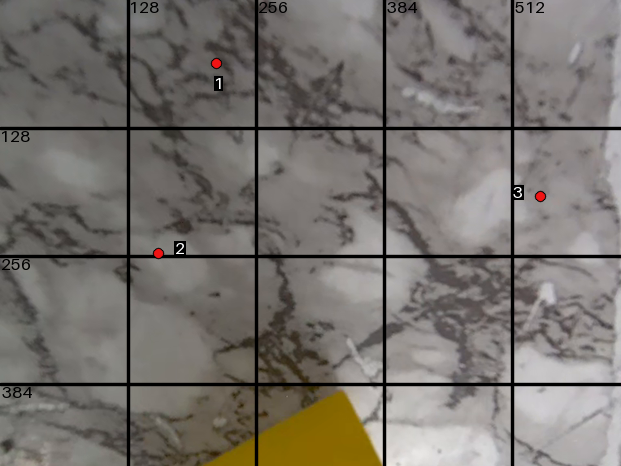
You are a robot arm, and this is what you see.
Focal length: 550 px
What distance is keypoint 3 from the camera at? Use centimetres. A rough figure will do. 11
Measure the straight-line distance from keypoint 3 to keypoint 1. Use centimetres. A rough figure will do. 6
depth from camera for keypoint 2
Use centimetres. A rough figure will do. 9
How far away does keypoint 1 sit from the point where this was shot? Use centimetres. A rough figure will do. 9
